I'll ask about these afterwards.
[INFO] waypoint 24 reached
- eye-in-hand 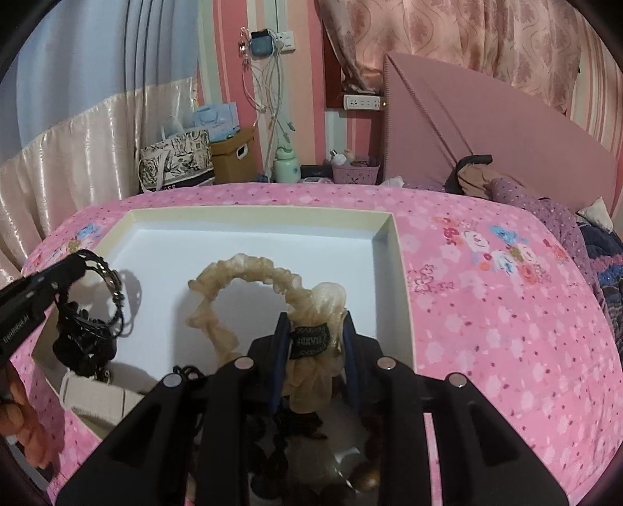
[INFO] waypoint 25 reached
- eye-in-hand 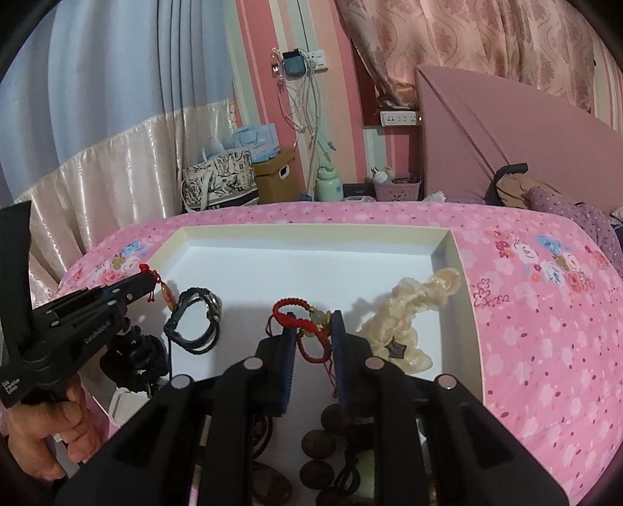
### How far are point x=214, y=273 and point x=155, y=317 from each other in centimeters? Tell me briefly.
Roughly 8.8 cm in a straight line.

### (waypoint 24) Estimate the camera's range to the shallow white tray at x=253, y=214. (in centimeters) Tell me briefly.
23.7 cm.

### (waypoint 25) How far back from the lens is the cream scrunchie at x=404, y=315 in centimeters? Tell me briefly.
It's roughly 10.9 cm from the lens.

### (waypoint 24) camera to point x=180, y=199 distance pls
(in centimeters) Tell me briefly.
32.0 cm from the camera.

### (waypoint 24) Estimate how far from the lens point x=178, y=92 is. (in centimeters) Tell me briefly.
Maybe 74.4 cm.

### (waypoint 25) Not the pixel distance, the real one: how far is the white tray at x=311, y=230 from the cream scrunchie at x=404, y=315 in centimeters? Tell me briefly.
About 15.3 cm, straight-line.

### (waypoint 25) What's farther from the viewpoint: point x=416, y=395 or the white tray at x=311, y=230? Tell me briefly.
The white tray at x=311, y=230 is more distant.

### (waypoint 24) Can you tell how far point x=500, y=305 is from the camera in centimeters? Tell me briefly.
Looks like 15.6 cm.

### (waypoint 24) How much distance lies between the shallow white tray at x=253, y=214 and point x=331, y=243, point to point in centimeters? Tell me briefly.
Around 8.5 cm, point to point.

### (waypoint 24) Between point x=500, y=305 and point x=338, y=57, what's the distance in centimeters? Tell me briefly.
approx 93.5 cm

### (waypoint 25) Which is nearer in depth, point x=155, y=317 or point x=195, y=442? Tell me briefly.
Point x=195, y=442 is nearer.

